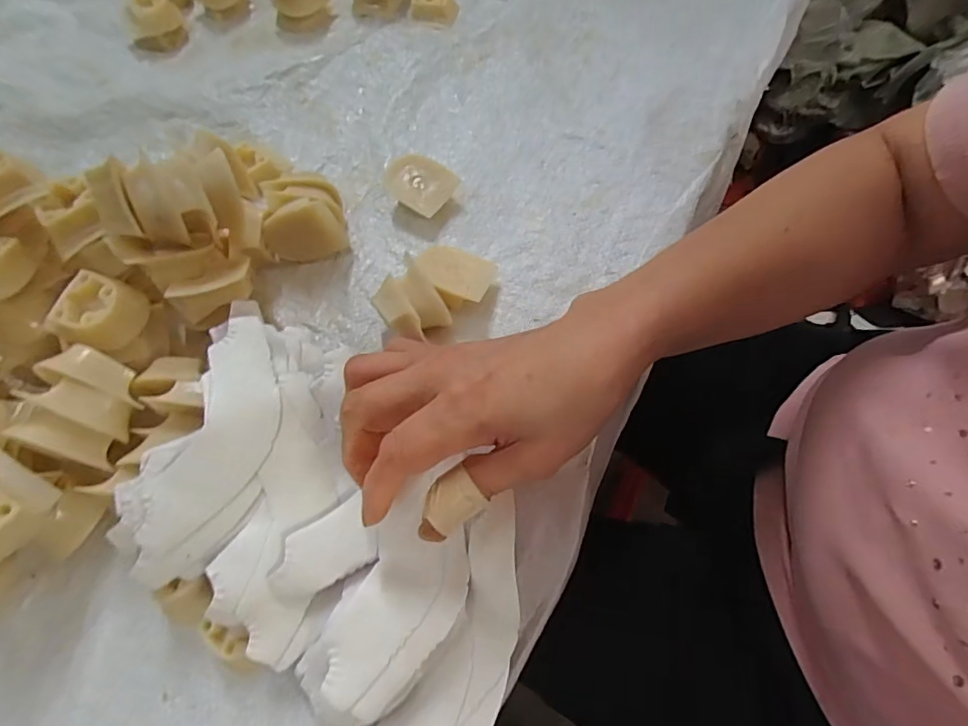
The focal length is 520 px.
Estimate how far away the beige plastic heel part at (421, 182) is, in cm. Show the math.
Opposite edges: (387, 165), (449, 200)
Actual size ≈ 4.9 cm
Size in the image = √((449 − 387)² + (200 − 165)²) = 71 px
Depth = focal length × actual size / size in the image = 520 × 4.9 / 71 = 35.9 cm
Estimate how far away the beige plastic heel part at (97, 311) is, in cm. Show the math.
Opposite edges: (60, 293), (138, 335)
Actual size ≈ 4.6 cm
Size in the image = √((138 − 60)² + (335 − 293)²) = 89 px
Depth = focal length × actual size / size in the image = 520 × 4.6 / 89 = 26.9 cm
